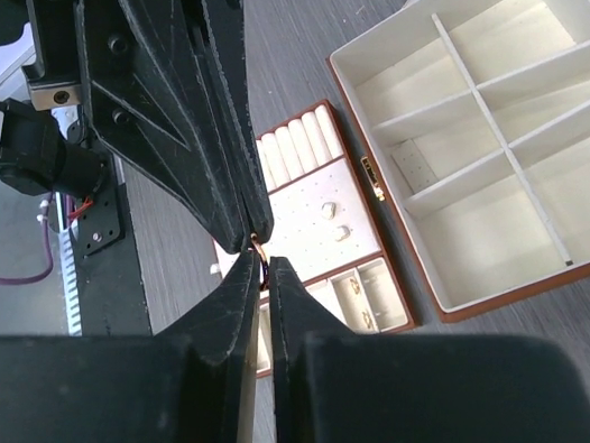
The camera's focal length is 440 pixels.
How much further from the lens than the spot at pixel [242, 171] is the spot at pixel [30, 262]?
44.7 centimetres.
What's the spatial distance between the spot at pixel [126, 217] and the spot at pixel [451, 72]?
Just about 38.5 centimetres.
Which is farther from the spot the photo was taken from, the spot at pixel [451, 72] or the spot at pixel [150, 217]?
The spot at pixel [150, 217].
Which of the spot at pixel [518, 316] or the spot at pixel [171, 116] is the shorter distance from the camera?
The spot at pixel [171, 116] is in front.
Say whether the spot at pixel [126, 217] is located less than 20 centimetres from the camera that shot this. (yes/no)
No.
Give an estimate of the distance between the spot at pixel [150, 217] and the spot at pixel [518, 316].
It comes to 38.0 centimetres.
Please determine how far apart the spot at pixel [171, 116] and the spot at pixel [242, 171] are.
Just about 3.2 centimetres.
